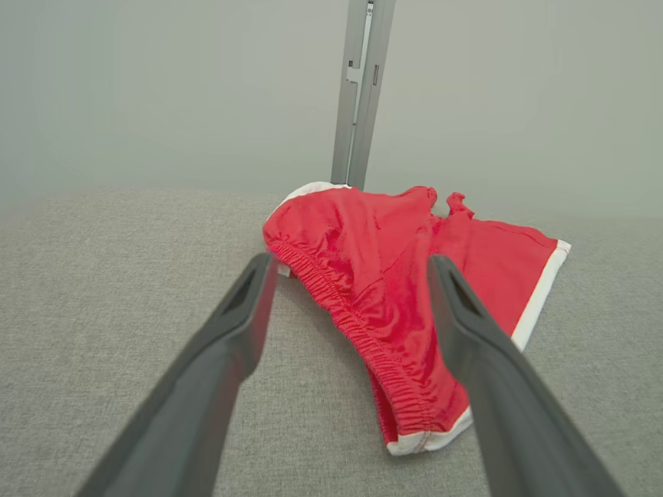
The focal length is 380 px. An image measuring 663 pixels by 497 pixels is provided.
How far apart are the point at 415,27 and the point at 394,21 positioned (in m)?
0.039

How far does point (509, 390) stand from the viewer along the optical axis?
6.8 centimetres

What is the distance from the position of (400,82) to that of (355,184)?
0.218 metres

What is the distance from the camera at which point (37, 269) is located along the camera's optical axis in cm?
29.8

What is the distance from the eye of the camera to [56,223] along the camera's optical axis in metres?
0.363

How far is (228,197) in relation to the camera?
0.440 meters

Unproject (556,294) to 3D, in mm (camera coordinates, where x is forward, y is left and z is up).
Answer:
(323, -201, -41)

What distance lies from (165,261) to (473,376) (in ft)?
0.966

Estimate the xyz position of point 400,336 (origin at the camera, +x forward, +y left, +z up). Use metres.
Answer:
(0.239, -0.045, -0.057)

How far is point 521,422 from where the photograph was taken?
0.063 metres

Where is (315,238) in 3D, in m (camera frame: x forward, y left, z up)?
(0.301, 0.013, 0.008)

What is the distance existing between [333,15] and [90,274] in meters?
0.569

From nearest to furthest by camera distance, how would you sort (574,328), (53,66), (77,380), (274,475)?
(274,475)
(77,380)
(574,328)
(53,66)

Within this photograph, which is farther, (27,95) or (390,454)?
(27,95)

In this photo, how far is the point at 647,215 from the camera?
2.895 ft

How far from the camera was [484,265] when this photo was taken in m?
0.339

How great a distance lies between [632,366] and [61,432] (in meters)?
0.370

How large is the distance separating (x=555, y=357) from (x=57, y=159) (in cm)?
87.0

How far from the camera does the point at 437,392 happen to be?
0.192 metres

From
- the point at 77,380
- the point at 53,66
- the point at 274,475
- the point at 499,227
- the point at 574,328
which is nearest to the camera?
the point at 274,475

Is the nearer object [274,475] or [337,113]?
[274,475]

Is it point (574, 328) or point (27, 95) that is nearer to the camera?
point (574, 328)

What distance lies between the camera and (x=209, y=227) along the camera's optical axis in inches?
14.55
